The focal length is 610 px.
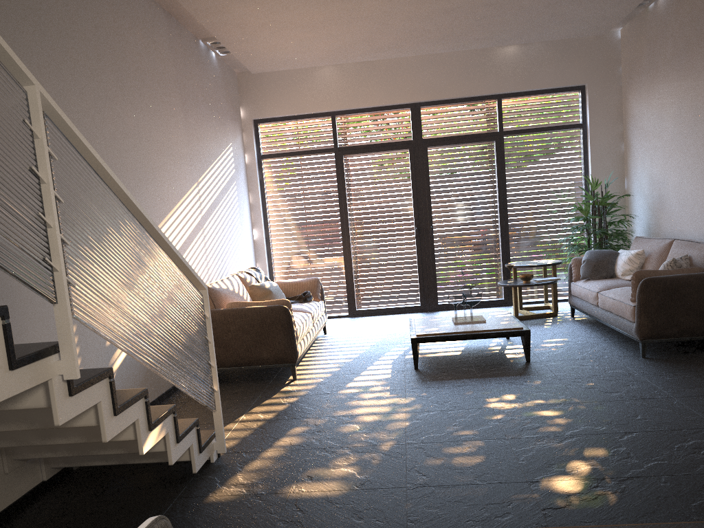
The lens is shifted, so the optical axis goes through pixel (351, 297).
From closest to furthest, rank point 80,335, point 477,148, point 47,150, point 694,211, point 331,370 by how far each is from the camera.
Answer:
1. point 47,150
2. point 80,335
3. point 331,370
4. point 694,211
5. point 477,148

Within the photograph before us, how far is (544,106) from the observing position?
27.3 ft

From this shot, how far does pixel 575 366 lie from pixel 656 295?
88 cm

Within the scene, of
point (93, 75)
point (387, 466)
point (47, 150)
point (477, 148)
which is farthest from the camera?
point (477, 148)

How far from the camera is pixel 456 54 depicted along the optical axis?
8156 mm

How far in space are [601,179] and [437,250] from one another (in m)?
2.38

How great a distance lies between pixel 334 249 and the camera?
8797mm

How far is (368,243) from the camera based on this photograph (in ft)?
28.7

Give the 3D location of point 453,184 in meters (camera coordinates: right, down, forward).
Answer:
(1.42, -1.58, 8.54)

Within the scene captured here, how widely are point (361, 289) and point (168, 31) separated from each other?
4287 millimetres

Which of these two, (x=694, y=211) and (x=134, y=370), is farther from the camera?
(x=694, y=211)

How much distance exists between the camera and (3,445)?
2.83 metres

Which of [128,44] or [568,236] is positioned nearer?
[128,44]

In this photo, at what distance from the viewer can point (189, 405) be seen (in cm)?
494

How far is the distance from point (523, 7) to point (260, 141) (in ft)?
12.9

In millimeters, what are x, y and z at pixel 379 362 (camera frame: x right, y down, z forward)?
(261, 626, 5852)

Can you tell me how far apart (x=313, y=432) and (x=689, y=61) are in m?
5.37

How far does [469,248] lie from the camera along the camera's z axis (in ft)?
28.4

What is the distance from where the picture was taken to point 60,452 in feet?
10.3

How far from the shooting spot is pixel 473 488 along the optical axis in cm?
301

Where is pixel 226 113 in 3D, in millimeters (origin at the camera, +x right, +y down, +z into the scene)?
(-1600, -2351, 7761)

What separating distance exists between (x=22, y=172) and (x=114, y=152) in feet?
9.46

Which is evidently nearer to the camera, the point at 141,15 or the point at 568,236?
the point at 141,15
